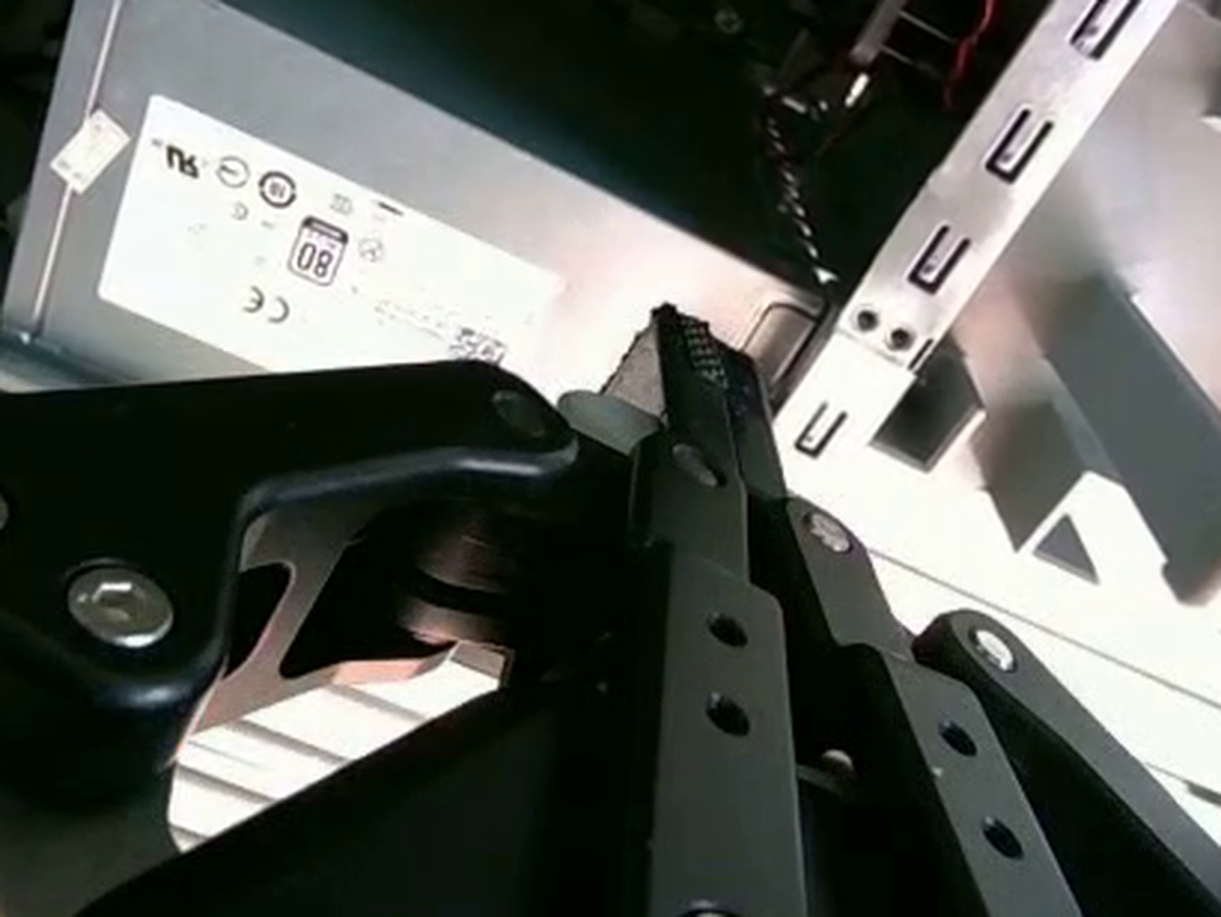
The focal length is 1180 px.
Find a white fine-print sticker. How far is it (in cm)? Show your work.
Position in the image: (251, 248)
Opposite edges: (127, 195), (502, 362)
Apparent size = √((502 - 127)² + (362 - 195)²) = 411 px
Real size ≈ 7.4 cm
Distance from the camera = focal length · real size / apparent size = 1180 · 7.4 / 411 = 21.2 cm
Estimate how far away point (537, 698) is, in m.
0.092
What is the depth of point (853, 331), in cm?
20.5
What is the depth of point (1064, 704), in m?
0.112
